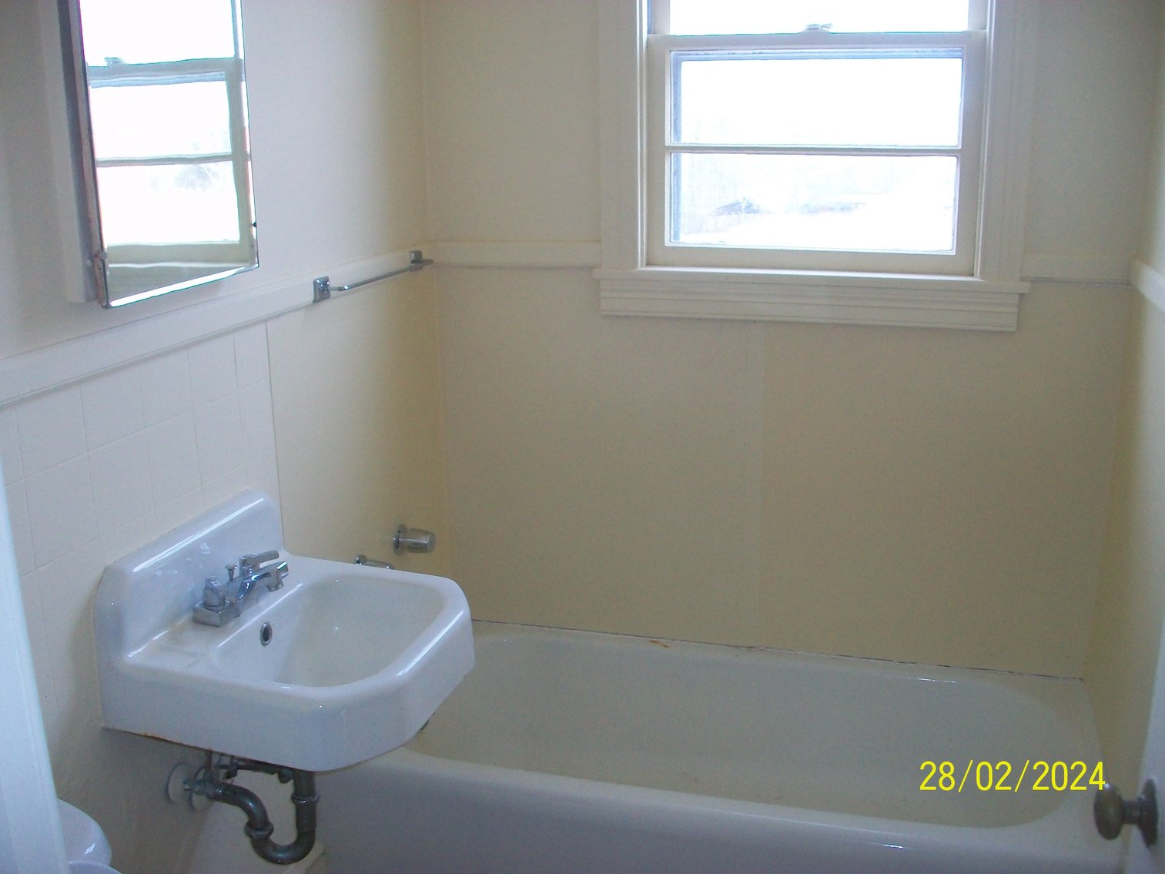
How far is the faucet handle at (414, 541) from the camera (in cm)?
258.7
